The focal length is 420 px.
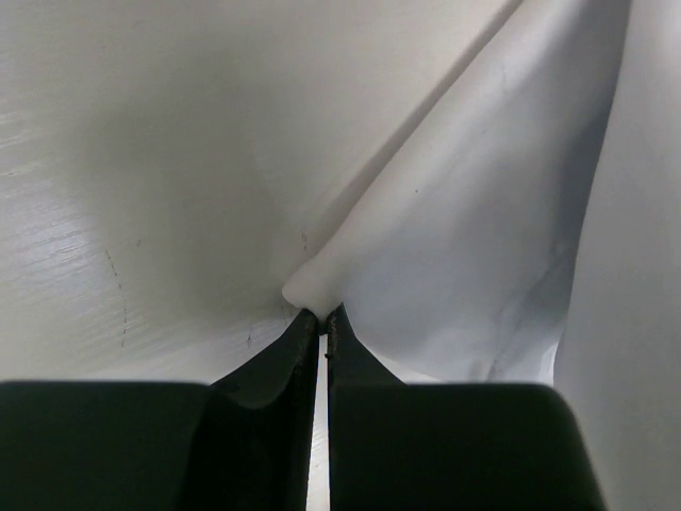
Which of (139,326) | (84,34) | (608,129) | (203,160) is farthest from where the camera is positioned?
(608,129)

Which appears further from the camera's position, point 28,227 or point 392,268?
point 392,268

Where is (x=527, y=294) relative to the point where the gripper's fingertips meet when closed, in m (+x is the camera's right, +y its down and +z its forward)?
(0.089, -0.001, 0.037)

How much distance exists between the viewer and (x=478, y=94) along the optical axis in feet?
0.389

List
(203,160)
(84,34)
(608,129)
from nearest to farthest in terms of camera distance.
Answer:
(84,34) → (203,160) → (608,129)

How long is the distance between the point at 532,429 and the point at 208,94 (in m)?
0.092

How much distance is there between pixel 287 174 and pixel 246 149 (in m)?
0.014

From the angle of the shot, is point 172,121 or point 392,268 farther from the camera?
point 392,268

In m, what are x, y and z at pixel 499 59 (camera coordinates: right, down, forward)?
(0.044, -0.056, 0.116)

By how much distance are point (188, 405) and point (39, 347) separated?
0.106 metres

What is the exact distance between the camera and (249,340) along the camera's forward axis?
0.146m

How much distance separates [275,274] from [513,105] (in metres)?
0.090

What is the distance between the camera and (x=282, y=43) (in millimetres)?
95

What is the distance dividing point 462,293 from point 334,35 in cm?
10.7

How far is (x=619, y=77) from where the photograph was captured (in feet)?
0.449

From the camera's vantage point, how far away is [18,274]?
9.9 cm

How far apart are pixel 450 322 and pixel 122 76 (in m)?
0.141

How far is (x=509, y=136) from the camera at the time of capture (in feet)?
0.438

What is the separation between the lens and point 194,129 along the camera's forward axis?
0.098 m

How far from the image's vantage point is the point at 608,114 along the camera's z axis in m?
0.147

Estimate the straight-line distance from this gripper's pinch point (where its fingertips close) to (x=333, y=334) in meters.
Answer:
0.042

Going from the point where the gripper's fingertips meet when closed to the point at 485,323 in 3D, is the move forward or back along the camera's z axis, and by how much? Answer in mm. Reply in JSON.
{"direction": "forward", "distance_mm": 35}

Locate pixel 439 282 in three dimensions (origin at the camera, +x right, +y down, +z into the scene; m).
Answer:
(0.037, 0.009, 0.156)

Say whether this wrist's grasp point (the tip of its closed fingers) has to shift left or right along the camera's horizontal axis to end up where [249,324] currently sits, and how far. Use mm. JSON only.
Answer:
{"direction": "left", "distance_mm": 25}

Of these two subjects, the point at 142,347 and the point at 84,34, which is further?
the point at 142,347

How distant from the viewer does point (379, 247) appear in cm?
13.4

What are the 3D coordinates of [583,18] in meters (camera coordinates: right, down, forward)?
(0.070, -0.069, 0.119)
